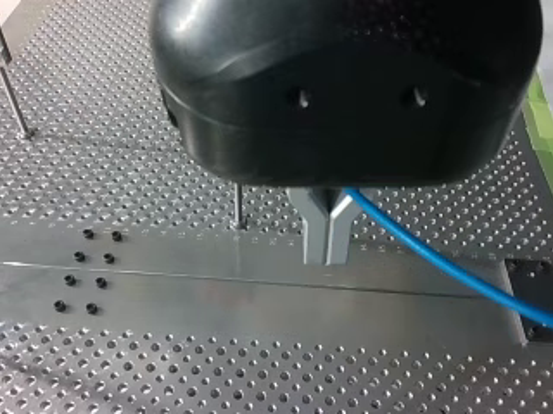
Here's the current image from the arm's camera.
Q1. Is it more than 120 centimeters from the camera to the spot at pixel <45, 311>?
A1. No

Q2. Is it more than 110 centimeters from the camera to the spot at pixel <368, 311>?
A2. No

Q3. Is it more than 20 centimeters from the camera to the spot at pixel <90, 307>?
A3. Yes

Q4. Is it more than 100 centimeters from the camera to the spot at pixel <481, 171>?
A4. No

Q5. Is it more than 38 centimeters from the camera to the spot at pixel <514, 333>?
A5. Yes

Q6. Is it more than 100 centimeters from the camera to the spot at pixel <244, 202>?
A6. No

